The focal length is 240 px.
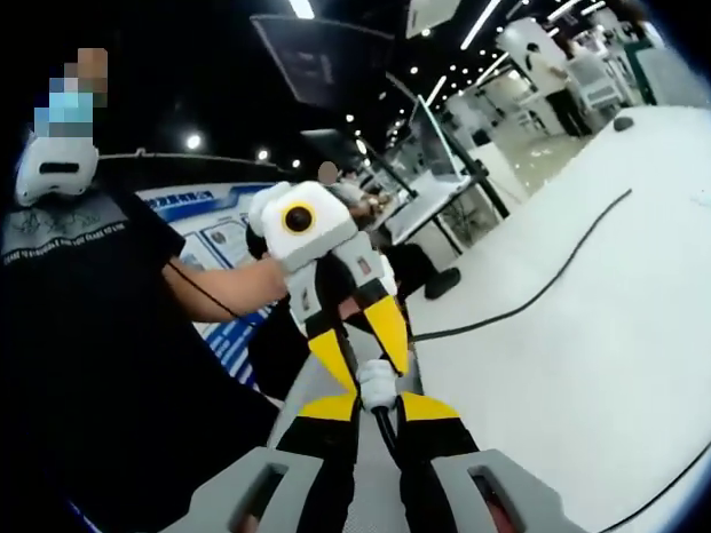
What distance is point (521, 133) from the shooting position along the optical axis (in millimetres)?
3199

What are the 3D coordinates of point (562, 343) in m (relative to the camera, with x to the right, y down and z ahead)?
(0.247, 0.090, 0.199)

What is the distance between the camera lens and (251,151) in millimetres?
2958

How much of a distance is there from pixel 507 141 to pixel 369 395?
529.7 centimetres

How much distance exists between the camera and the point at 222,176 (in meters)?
2.502

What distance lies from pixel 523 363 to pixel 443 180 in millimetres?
621

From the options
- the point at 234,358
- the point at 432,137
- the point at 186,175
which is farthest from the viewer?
the point at 186,175

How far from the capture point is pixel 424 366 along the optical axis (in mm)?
372

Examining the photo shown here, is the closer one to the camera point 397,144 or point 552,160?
point 552,160

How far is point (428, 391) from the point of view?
31.7 centimetres

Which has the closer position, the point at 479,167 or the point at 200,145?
the point at 479,167

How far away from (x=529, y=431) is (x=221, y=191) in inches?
115.15

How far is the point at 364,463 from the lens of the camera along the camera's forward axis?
0.747ft

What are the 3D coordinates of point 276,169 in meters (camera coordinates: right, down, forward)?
(-1.235, -1.503, 3.413)

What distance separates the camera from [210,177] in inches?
90.77

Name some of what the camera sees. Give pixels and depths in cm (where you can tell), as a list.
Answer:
- gland (376, 381): 11.5 cm
- short black cable (389, 430)

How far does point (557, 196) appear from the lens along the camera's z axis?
0.418 m

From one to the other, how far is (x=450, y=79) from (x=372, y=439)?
20.173 feet
